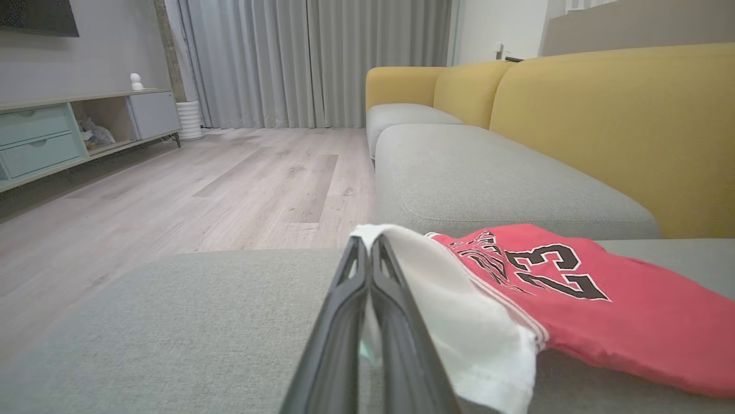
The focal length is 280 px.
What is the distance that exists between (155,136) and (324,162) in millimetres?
1362

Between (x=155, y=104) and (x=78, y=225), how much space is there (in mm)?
1374

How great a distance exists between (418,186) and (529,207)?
0.230 meters

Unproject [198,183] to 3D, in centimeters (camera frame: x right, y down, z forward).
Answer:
(-100.6, -21.5, 166.4)

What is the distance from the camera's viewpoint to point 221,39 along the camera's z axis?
3018 mm

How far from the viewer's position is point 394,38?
121.50 inches

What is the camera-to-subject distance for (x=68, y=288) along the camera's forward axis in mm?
821

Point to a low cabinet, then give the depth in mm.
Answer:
(69, 132), 1486 mm

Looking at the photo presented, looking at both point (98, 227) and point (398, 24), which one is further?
point (398, 24)

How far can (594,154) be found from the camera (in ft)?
2.599

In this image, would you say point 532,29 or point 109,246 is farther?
point 532,29

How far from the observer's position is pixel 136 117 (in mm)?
1953

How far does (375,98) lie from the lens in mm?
2604

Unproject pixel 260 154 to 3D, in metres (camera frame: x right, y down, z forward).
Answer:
(-0.868, -0.527, 2.279)

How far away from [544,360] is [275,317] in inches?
8.77

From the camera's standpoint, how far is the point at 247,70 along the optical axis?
10.367 feet

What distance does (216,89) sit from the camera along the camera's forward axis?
3.227 m

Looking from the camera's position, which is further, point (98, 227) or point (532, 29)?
point (532, 29)
